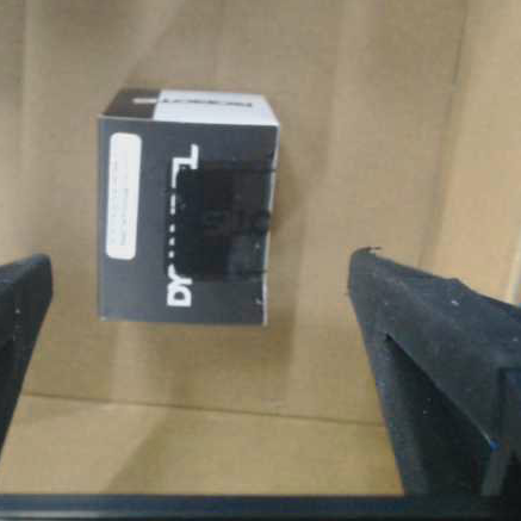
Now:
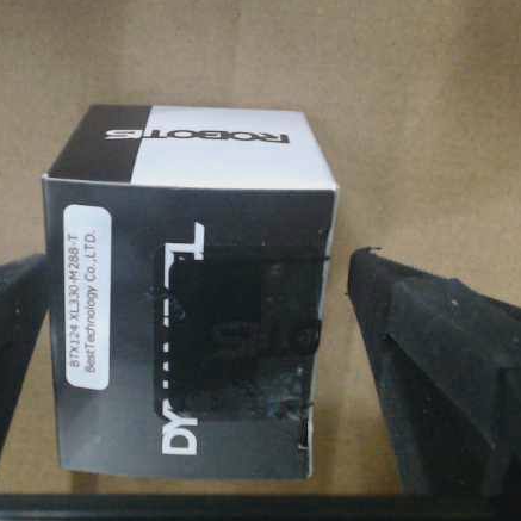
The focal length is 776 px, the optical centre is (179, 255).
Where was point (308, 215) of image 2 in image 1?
[261, 141]
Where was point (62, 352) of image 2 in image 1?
[104, 236]
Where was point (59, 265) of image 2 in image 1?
[106, 174]
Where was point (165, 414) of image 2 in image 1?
[170, 276]
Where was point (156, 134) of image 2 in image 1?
[166, 100]
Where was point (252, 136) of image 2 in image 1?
[228, 103]
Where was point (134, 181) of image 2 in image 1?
[155, 118]
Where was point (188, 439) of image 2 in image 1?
[185, 294]
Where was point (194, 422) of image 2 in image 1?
[189, 282]
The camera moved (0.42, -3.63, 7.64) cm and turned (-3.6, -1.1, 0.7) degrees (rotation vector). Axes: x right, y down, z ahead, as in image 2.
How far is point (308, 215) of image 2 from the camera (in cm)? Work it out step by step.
In image 1: (261, 141)
Lens distortion: small
With the camera's turn undone = (261, 141) rotated by (3.6, 1.1, -0.7) degrees = (275, 89)
Shift in y = 89 - 215 = -126 px
Pixels from centre = 89 - 255 = -166 px
Depth = (focal length * move down - pixels from centre * move ahead) / shift = (776 * (-3.63) - (-166) * 7.64) / (-126) = (-2816.88 - (-1268.24)) / (-126) = -1548.64 / (-126) = 12.3 cm
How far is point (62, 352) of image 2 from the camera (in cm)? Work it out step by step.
In image 1: (104, 236)
Lens distortion: small
With the camera's turn undone = (104, 236) rotated by (3.6, 1.1, -0.7) degrees = (118, 188)
Shift in y = 188 - 352 = -164 px
Pixels from centre = 188 - 255 = -67 px
Depth = (focal length * move down - pixels from centre * move ahead) / shift = (776 * (-3.63) - (-67) * 7.64) / (-164) = (-2816.88 - (-511.88)) / (-164) = -2305 / (-164) = 14.1 cm
